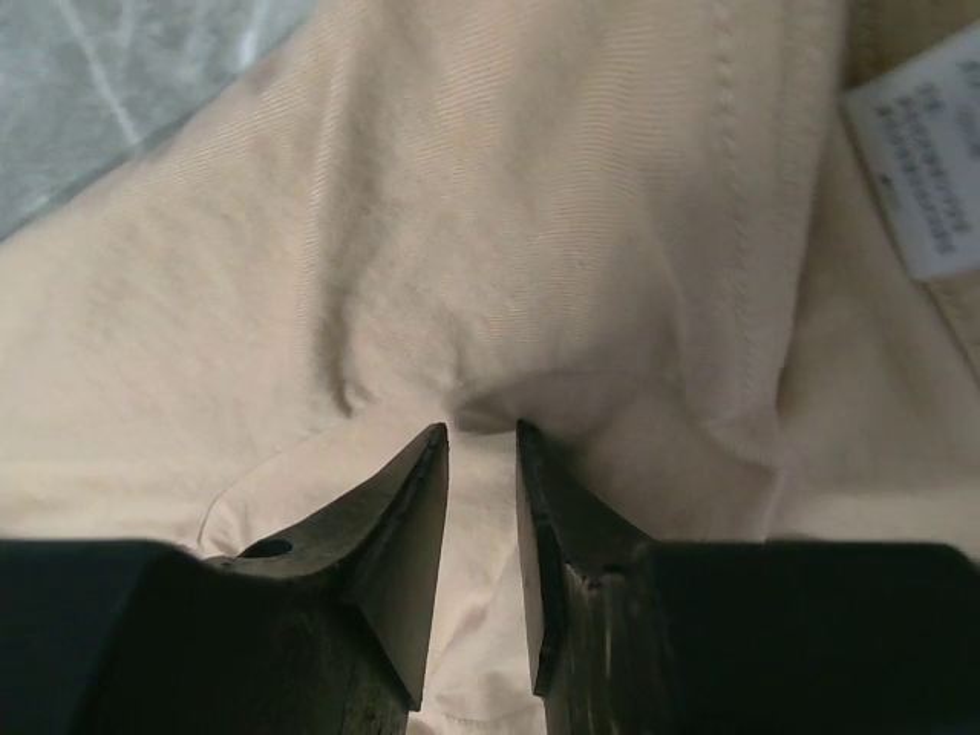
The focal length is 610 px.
Question: How far forward until the jaws are level with the cloth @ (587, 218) (centimetres)?
Answer: 1.0

Question: Test item: indicate whether the cloth is located left or right of the gripper.
Answer: right

Question: Which side of the fingers is the small white label on, and how far over (centimetres)? Count left as positive.
Answer: -6.5

